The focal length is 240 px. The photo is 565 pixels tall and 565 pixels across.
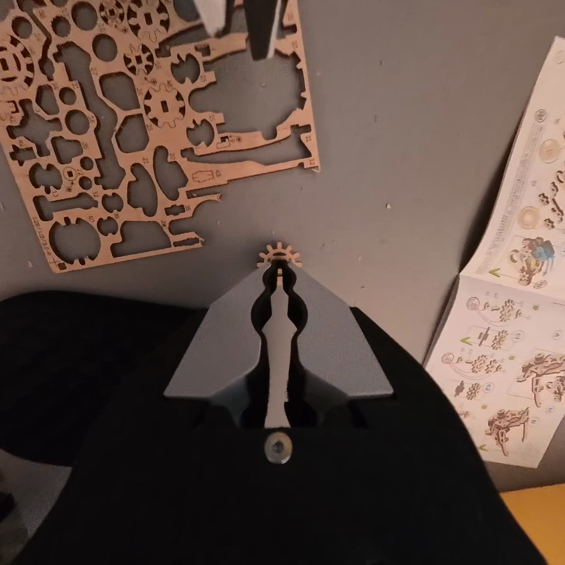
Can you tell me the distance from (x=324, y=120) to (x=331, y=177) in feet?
0.11

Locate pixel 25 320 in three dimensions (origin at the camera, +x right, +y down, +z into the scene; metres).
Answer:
(-0.157, 0.023, 0.145)

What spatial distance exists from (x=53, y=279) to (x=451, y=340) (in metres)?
0.29

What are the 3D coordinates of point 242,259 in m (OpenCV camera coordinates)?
(-0.028, -0.016, 0.164)

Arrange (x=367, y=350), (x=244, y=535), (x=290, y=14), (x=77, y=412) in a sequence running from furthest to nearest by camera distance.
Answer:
(x=77, y=412), (x=290, y=14), (x=367, y=350), (x=244, y=535)

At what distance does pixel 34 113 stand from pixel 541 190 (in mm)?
321

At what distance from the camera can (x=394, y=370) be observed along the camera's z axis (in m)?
0.07

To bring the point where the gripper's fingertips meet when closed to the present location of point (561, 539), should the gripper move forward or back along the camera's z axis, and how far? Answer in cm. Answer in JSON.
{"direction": "forward", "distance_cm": 2.9}

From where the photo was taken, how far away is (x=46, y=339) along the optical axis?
0.15 m

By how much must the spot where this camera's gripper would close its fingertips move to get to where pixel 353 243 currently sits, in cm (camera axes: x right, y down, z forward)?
(5.2, -1.4, 1.3)

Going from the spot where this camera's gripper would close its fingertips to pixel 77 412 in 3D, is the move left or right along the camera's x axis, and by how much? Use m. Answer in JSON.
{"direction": "left", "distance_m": 0.135}

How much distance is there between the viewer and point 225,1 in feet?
0.20

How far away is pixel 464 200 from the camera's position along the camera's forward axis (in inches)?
6.48

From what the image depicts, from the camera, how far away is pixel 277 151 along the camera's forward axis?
0.15 metres

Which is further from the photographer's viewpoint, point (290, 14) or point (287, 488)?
point (290, 14)

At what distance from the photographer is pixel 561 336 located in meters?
0.18

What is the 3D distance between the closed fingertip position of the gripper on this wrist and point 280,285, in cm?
2.0

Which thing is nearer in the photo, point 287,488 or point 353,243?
point 287,488

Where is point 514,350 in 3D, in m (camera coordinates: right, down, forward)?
(0.183, 0.054, 0.187)

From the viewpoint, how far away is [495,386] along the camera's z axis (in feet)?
0.64

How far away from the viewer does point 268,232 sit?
161mm

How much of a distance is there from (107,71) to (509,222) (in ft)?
0.87

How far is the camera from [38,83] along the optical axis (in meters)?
0.13

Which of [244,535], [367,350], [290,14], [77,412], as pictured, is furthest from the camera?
[77,412]

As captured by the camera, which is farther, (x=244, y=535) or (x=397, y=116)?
(x=397, y=116)

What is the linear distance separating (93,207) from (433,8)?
236mm

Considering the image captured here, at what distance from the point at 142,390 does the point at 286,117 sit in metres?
0.16
